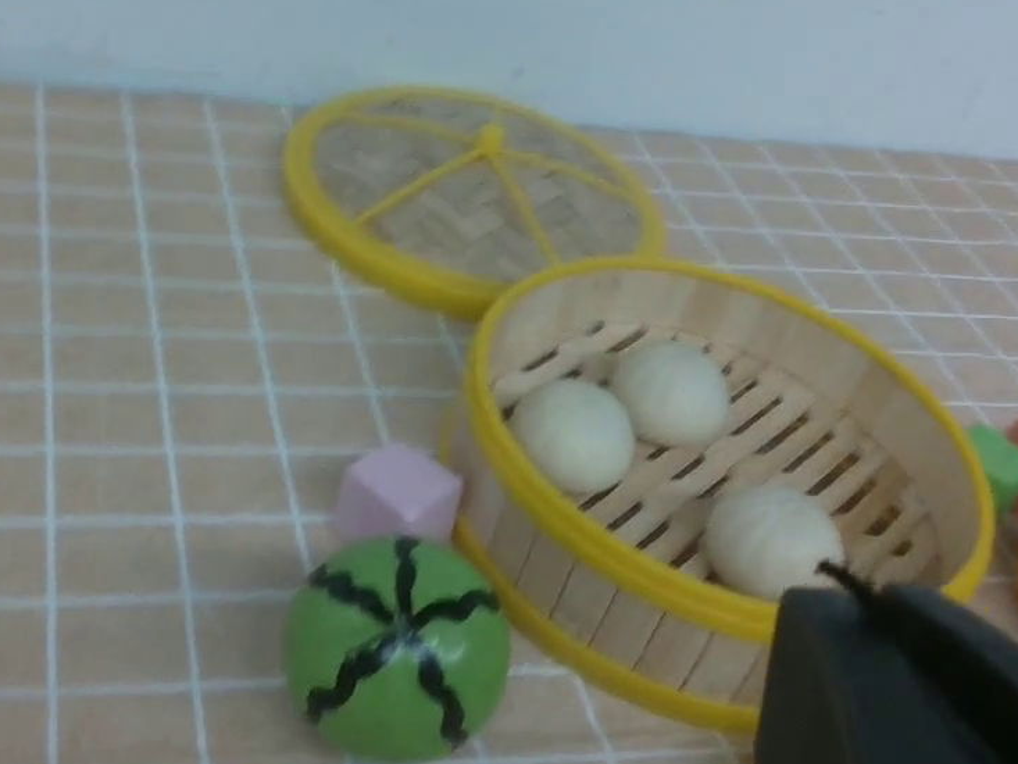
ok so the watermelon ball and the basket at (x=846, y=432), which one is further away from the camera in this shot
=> basket
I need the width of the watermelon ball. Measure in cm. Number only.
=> 7.2
